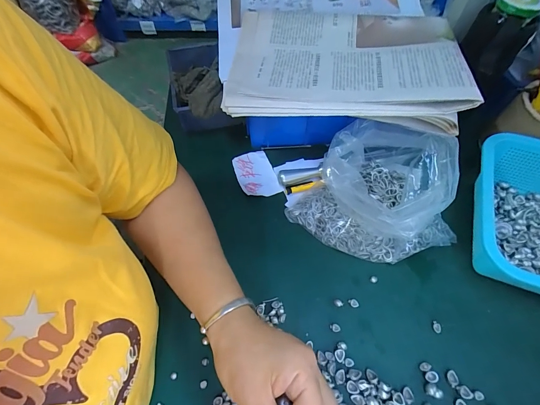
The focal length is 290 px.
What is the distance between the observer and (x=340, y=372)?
293 millimetres

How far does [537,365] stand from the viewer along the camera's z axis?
30.6 cm

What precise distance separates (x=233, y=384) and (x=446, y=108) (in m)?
0.33

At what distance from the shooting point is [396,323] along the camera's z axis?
32.3cm

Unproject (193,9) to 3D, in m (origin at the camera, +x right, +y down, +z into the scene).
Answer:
(-0.561, -1.425, 2.165)

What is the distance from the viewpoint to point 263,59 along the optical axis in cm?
38.7

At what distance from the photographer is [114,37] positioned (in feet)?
7.39

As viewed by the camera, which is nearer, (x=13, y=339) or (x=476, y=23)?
(x=13, y=339)

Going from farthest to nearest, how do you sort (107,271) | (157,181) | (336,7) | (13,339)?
(336,7) > (157,181) > (107,271) > (13,339)

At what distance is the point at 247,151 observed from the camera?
43.1 cm

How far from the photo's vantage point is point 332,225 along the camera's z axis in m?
0.36

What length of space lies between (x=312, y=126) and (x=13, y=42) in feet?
1.09

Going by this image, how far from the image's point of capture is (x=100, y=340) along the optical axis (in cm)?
18.5

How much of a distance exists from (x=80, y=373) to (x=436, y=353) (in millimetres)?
318

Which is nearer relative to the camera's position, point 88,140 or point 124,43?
point 88,140

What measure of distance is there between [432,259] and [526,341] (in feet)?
0.40

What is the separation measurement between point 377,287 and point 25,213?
32.6 cm

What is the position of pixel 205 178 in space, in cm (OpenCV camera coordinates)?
(-8.9, -3.3, 40.7)

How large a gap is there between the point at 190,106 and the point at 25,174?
0.928 feet

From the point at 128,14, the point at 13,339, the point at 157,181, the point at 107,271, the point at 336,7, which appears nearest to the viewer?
the point at 13,339

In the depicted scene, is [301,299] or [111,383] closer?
[111,383]

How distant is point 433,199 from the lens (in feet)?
0.94

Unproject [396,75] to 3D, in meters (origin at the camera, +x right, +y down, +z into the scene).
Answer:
(0.147, -0.148, 0.340)
